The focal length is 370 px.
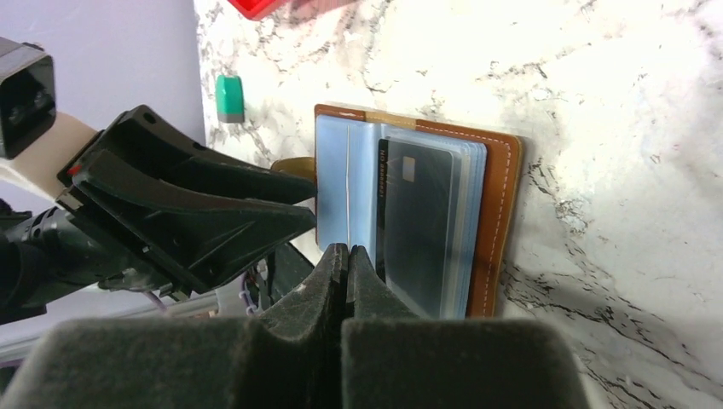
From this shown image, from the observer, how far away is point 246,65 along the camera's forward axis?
391 millimetres

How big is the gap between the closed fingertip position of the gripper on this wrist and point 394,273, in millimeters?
51

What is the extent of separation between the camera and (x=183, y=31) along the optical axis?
61.0 cm

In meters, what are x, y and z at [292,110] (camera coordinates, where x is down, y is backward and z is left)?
(-0.080, -0.306, 0.059)

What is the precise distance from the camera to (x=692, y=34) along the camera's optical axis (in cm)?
9.1

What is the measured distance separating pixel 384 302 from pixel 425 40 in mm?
130

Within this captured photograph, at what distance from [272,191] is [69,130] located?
0.397ft

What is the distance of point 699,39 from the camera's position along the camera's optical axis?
0.294ft

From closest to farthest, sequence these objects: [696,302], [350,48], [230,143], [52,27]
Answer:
1. [696,302]
2. [350,48]
3. [230,143]
4. [52,27]

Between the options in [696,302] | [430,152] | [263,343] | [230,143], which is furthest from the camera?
[230,143]

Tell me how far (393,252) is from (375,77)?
9.6cm

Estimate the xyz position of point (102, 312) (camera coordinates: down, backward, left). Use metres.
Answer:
(0.189, -0.654, 0.467)

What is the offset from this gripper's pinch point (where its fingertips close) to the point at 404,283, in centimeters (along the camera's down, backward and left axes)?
(2.0, -3.7, -2.6)

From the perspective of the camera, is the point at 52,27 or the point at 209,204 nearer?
the point at 209,204

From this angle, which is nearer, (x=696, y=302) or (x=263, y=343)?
(x=263, y=343)

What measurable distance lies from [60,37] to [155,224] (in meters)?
0.539

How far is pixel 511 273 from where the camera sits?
145mm

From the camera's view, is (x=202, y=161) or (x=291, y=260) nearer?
(x=202, y=161)

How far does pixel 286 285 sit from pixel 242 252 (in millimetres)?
164

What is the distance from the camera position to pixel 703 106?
3.57 inches

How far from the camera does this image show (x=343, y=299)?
9.4cm

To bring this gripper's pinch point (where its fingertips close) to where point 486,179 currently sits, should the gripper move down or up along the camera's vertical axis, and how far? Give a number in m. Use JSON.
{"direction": "up", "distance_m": 0.029}

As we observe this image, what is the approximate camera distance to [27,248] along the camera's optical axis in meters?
0.220

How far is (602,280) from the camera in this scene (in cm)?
11.7

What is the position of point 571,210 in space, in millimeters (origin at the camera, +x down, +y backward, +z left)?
(1, -122, -69)

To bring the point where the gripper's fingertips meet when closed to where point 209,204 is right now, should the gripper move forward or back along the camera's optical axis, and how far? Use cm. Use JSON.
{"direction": "forward", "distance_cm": 5.5}

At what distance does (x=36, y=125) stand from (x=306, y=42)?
0.168m
